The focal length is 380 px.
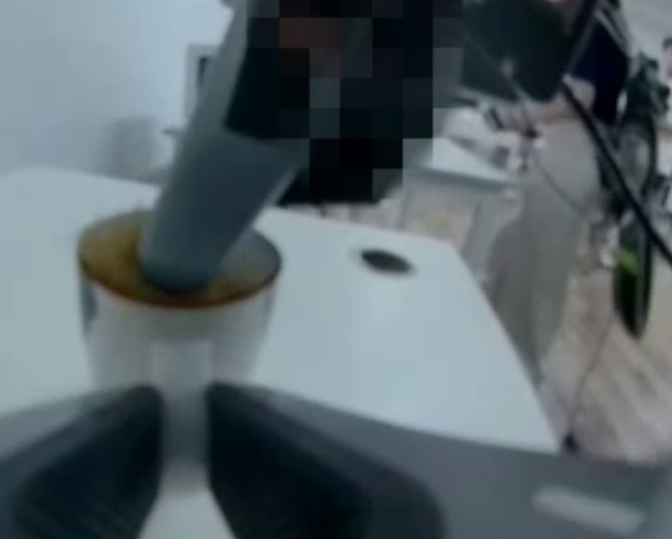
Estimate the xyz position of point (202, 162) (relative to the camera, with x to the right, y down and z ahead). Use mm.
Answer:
(-31, -26, 86)

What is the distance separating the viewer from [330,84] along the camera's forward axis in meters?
0.086

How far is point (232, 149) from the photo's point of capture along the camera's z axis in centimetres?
8.7

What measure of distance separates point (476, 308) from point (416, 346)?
0.089 meters

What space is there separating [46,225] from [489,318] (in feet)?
1.337

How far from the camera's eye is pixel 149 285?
103mm

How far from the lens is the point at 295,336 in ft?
0.832

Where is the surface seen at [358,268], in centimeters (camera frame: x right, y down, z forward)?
(2.0, -0.1, 36.0)

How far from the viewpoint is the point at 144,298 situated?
0.323 feet

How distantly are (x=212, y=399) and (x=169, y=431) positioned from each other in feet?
0.061

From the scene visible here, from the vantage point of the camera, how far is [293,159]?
0.093 meters

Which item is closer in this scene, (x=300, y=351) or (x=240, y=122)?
(x=240, y=122)

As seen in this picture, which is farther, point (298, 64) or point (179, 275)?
point (179, 275)

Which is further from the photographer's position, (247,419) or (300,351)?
(300,351)

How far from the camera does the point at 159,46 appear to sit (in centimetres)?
105.0

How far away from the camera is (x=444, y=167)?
1055 mm

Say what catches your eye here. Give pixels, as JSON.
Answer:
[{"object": "cup", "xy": [167, 338]}]

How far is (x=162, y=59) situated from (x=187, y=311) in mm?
1353
